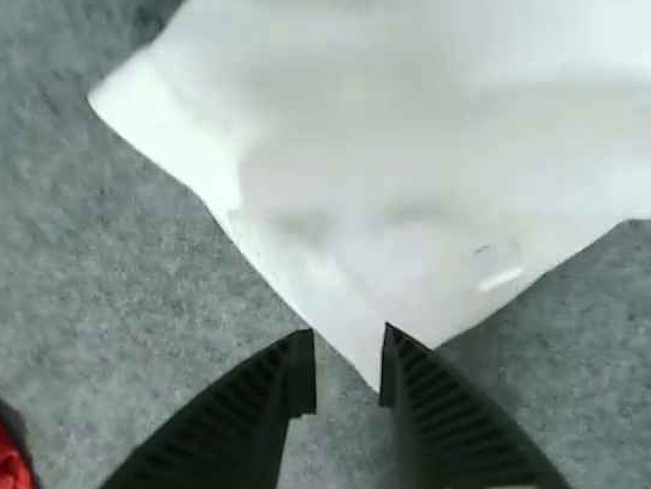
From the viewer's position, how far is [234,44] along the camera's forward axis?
0.542 feet

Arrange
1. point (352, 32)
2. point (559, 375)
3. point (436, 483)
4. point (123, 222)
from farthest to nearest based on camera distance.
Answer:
1. point (559, 375)
2. point (123, 222)
3. point (352, 32)
4. point (436, 483)

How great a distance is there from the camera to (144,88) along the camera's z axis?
0.560 feet

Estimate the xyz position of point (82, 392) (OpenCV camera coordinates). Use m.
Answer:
(-0.099, 0.061, 0.224)

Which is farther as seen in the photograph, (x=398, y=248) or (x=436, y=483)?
(x=398, y=248)

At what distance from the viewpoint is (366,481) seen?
0.787 feet

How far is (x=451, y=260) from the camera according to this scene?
19.8 cm

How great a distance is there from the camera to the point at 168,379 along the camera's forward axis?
22.1 cm

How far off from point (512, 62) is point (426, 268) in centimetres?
7.6

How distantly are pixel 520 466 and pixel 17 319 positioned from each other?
195 mm

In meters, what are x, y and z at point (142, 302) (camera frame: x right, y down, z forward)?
(-0.069, 0.022, 0.207)

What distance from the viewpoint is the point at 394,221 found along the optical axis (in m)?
0.19

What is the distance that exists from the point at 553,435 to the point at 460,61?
0.16 meters

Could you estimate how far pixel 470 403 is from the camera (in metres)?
0.10

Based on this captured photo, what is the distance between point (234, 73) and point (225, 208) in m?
0.04

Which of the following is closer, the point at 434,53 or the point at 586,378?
the point at 434,53

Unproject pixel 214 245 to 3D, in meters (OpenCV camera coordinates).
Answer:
(-0.040, 0.000, 0.197)

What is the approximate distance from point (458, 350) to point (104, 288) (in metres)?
0.14

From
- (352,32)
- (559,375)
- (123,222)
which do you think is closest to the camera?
(352,32)

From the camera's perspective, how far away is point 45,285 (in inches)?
8.03

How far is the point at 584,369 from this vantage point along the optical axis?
219 millimetres

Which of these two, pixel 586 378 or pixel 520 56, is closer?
pixel 520 56

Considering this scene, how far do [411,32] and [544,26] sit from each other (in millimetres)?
41
